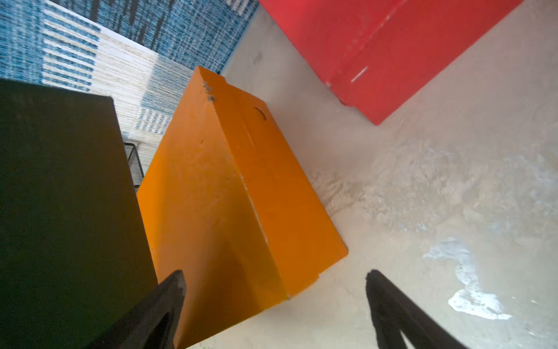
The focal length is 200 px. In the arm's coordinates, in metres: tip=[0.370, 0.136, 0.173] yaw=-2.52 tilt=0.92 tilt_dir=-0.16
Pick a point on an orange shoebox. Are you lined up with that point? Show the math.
Orange shoebox: at (239, 226)
Where the gripper would land, going straight down: (375, 240)
Error right in the image ≈ -0.070 m
Error up in the image ≈ 0.018 m
Image right, in the arm's axes = (cos(yaw), sin(yaw)) = (cos(-2.52), sin(-2.52)) = (-0.813, -0.582)
Image up, in the arm's axes = (-sin(yaw), cos(yaw)) = (0.582, -0.813)
Move = error right × image right + error up × image up = -0.070 × (-0.813, -0.582) + 0.018 × (0.582, -0.813) = (0.067, 0.026) m
New position = tip + move = (0.370, 0.136) + (0.067, 0.026) = (0.437, 0.162) m
Distance to move = √(0.067² + 0.026²) = 0.072 m
Lined up (within 0.02 m)? 0.072 ≥ 0.02, so no
